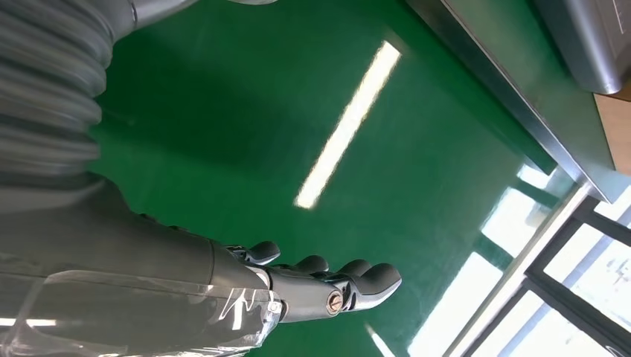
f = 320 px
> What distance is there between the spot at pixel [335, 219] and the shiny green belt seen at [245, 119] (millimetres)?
124 mm.
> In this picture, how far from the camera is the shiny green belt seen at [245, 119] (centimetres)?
21.9 cm.
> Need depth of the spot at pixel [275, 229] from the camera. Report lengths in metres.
0.268 m.
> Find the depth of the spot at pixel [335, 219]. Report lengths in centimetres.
29.1 cm.
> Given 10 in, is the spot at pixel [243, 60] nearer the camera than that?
Yes.
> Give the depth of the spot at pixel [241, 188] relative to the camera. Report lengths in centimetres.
24.0 cm.
